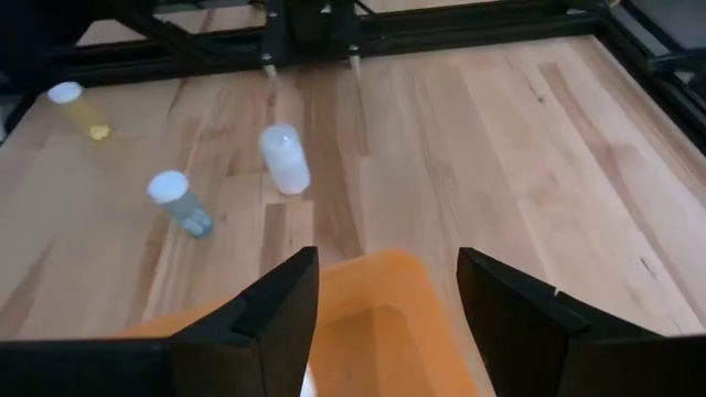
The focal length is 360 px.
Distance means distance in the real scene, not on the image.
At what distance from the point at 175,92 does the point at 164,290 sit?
10.74 inches

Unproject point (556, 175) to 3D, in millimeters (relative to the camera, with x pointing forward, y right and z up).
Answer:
(326, 179, 22)

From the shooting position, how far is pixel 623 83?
0.397 meters

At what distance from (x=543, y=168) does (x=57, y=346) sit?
0.361 meters

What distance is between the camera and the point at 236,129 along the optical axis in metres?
0.395

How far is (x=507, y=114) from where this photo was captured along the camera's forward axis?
0.380 metres

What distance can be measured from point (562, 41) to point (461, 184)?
0.281 m

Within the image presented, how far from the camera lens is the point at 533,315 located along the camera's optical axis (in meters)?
0.069

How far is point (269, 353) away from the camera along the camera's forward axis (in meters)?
0.065

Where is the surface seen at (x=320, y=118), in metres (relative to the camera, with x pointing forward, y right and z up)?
(0.396, -0.044, 0.090)

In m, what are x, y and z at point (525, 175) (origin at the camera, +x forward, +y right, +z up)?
(0.329, 0.152, 0.022)

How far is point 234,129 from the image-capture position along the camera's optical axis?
39.5 centimetres

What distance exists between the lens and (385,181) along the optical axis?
336 mm

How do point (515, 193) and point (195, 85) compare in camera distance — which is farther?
point (195, 85)

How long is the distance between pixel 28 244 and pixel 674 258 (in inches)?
21.22

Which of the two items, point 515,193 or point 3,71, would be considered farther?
point 3,71

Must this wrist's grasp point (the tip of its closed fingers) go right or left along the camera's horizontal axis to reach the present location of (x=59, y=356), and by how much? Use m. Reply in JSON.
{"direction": "left", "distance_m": 0.040}

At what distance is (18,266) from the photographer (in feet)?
1.007

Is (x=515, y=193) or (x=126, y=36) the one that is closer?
(x=515, y=193)

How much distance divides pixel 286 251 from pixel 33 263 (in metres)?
0.222

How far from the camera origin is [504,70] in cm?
42.7

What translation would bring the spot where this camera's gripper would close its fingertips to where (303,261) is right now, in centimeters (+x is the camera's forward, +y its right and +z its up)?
(-1.5, -2.5, 0.2)

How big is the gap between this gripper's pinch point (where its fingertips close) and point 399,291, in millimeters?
146

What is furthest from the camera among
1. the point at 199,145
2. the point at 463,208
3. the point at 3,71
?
the point at 3,71

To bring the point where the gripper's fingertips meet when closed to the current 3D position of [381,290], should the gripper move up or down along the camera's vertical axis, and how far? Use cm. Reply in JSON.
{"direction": "down", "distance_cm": 4.3}

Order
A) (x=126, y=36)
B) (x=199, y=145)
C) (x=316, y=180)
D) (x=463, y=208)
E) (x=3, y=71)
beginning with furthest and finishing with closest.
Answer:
(x=126, y=36) → (x=3, y=71) → (x=199, y=145) → (x=316, y=180) → (x=463, y=208)

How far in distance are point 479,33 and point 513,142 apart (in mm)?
183
